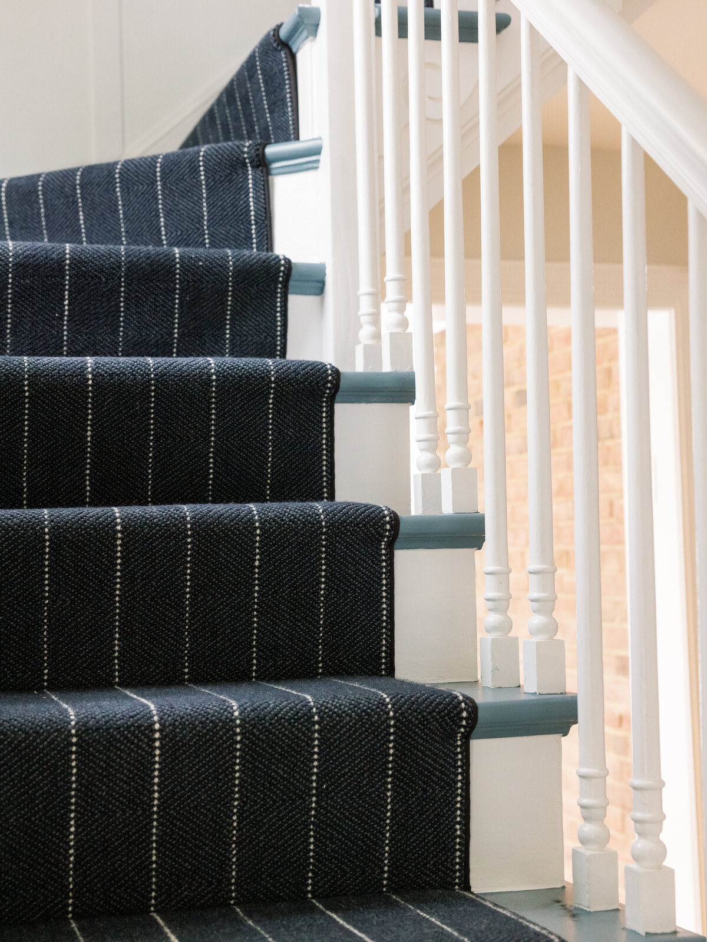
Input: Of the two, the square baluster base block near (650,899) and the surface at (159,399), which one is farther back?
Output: The surface at (159,399).
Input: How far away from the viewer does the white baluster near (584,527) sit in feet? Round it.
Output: About 4 feet.
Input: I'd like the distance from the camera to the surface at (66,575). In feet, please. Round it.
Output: About 5 feet.
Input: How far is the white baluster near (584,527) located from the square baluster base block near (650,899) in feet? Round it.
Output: About 1 foot.
